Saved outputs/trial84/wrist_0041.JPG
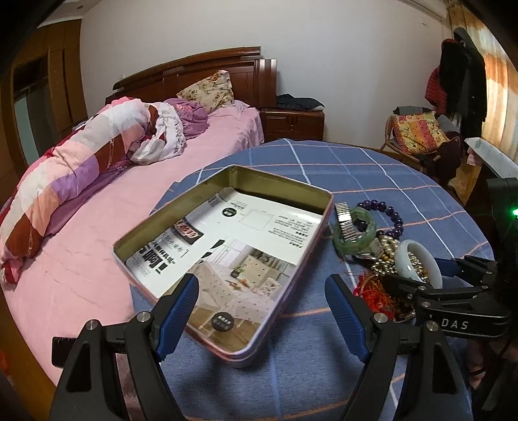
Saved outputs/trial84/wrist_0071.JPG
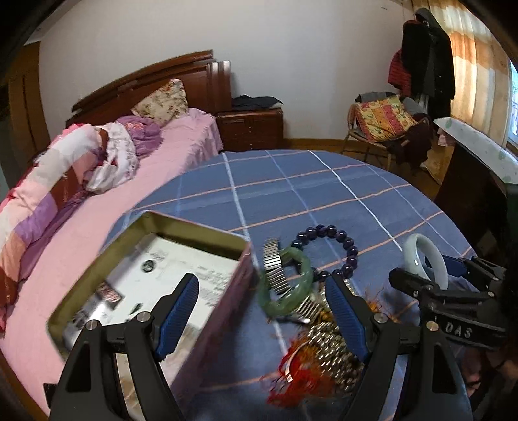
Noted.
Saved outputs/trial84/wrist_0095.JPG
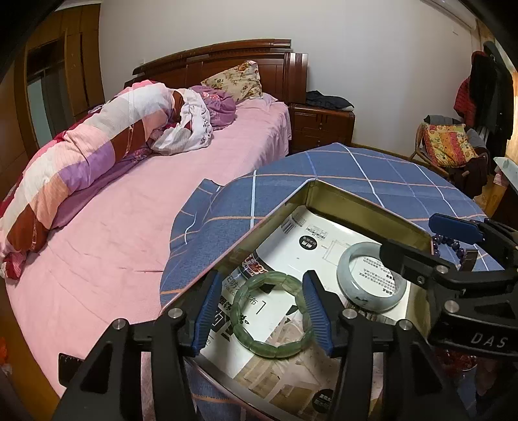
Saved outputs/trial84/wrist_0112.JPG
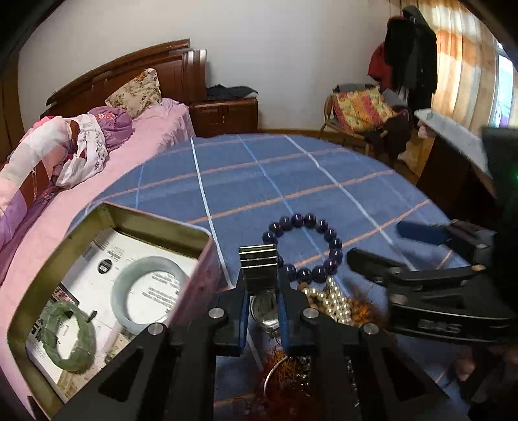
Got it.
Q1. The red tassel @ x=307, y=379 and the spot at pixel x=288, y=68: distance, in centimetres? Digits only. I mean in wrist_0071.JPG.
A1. 205.1

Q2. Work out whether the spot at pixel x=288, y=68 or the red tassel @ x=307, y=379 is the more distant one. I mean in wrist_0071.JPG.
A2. spot at pixel x=288, y=68

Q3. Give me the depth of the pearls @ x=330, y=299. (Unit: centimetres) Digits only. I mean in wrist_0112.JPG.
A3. 13.4

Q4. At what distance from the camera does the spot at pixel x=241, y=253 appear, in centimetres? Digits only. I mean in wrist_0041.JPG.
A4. 20.8

